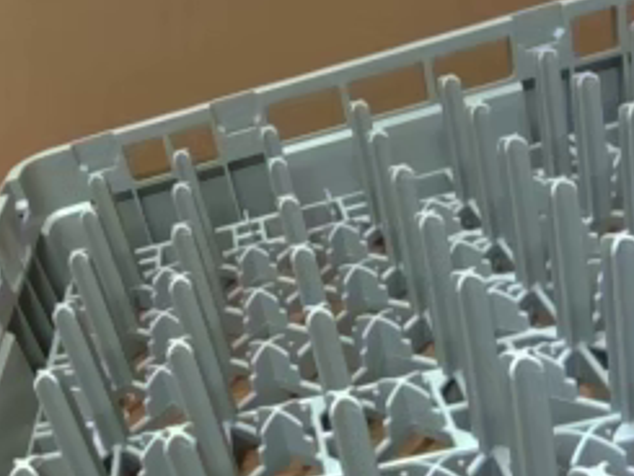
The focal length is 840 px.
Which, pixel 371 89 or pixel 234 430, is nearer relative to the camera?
pixel 234 430

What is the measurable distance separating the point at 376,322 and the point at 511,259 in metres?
0.099

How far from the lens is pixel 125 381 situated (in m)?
0.431

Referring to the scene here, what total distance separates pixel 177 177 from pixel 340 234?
103 millimetres

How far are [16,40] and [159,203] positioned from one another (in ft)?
0.483

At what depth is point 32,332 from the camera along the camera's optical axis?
0.472m

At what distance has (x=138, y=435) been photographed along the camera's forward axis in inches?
15.33

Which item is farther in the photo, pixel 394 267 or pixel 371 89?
pixel 371 89

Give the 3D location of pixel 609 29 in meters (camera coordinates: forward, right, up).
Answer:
(0.563, 0.173, 0.126)

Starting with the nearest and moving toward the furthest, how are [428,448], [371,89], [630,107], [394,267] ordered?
[428,448] < [630,107] < [394,267] < [371,89]

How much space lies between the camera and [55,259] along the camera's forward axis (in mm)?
522

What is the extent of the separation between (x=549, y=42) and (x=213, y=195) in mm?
222

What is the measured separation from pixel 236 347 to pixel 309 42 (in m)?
0.234

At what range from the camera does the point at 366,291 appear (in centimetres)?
45.8

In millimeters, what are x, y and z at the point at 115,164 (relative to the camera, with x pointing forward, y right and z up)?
(546, -134, 49)

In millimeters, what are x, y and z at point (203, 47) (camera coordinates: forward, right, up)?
(568, -78, 128)

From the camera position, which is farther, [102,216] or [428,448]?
[102,216]

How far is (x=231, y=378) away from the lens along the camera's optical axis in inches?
16.96

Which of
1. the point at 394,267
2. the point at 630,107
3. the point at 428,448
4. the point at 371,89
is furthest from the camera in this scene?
the point at 371,89

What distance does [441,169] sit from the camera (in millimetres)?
551

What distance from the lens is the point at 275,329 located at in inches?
17.62

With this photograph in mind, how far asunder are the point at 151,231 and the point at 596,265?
0.919ft

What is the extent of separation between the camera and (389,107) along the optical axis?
0.569 m
